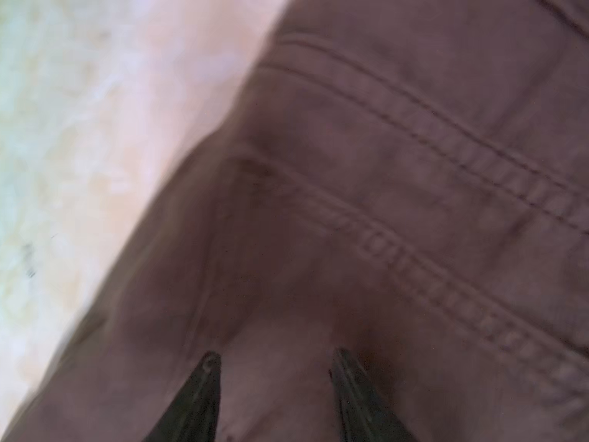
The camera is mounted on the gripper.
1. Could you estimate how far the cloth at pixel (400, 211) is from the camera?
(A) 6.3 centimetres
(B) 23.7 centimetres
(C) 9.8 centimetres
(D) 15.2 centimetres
C
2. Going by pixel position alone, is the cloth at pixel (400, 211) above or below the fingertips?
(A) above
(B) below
A
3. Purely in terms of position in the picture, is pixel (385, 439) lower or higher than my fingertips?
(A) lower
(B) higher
A
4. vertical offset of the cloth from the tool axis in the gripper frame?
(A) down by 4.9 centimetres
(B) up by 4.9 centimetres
B
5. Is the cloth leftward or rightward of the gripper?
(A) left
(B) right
B
